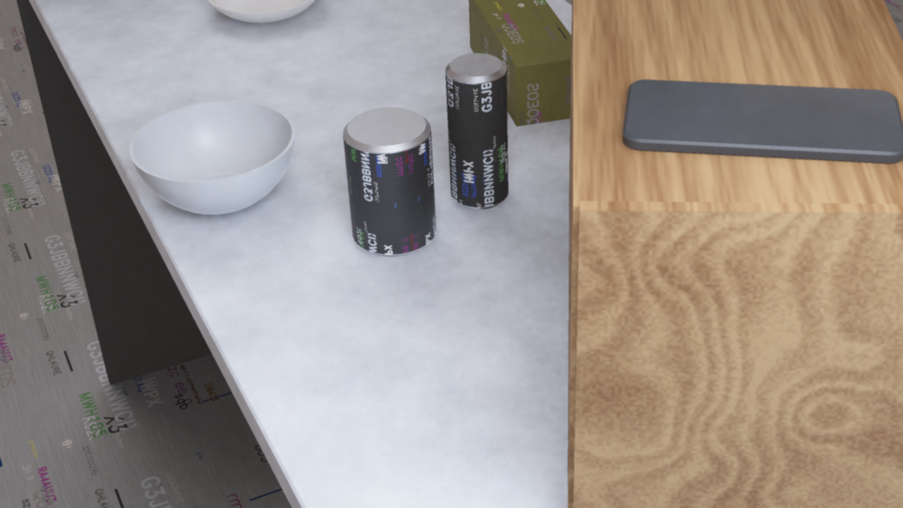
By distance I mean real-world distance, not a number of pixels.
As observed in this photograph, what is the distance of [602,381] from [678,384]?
0.04 meters

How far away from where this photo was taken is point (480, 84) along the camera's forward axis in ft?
3.68

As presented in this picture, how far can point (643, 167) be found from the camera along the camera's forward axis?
0.75 m

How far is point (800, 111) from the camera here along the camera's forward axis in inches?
30.74

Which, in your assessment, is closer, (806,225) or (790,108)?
(806,225)

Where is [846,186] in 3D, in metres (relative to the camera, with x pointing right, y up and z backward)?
(0.217, 0.037, -0.726)

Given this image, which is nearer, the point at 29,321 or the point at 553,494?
the point at 553,494

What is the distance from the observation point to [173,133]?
4.110 ft

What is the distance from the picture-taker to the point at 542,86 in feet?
4.27

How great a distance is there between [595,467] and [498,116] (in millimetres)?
413

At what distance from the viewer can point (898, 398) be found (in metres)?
0.77

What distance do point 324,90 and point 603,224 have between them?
731 millimetres

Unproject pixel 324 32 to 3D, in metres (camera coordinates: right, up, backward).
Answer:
(-0.145, 0.255, -1.519)

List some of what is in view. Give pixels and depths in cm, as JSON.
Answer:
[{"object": "phone", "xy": [764, 121], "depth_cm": 77.2}, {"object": "can", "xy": [390, 180], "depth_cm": 109.4}]

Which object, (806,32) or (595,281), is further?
(806,32)

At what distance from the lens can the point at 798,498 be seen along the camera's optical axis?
826 millimetres

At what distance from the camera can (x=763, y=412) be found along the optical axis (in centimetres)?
78.8

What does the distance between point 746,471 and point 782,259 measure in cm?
16.0
